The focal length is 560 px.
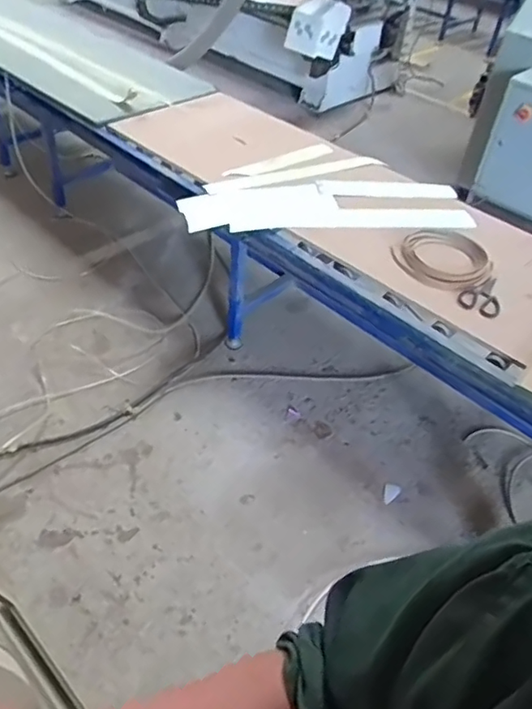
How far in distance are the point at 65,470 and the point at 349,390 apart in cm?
101.6

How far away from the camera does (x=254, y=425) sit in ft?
6.349

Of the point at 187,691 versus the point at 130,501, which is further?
the point at 130,501

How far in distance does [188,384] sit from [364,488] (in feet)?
2.396

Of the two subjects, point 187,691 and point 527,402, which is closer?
point 187,691

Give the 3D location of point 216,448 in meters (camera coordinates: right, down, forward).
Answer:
(-0.163, 0.312, 1.874)

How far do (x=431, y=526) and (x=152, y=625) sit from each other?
0.873 m

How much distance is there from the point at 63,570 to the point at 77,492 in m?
0.251

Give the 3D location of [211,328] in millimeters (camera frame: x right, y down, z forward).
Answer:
(-217, -101, 2232)

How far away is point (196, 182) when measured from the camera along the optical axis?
1.945 metres

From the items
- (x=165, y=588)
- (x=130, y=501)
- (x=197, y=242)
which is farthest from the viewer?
(x=197, y=242)

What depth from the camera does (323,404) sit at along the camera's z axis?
202.0cm

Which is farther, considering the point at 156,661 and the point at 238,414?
the point at 238,414

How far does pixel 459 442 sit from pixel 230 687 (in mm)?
1722

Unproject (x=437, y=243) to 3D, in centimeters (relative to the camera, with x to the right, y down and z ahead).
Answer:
(52.8, -34.1, 173.3)

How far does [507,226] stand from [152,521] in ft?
4.623

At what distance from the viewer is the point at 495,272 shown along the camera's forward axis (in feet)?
5.396

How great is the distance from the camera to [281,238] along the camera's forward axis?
1.762 metres

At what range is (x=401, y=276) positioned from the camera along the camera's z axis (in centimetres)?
161.1

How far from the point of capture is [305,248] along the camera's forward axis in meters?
1.687

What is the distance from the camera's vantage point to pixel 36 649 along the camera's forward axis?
54.20 inches

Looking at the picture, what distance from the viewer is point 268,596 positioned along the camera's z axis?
1.560 meters

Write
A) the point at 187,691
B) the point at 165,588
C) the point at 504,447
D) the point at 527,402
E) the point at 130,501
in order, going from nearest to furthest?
1. the point at 187,691
2. the point at 527,402
3. the point at 165,588
4. the point at 130,501
5. the point at 504,447
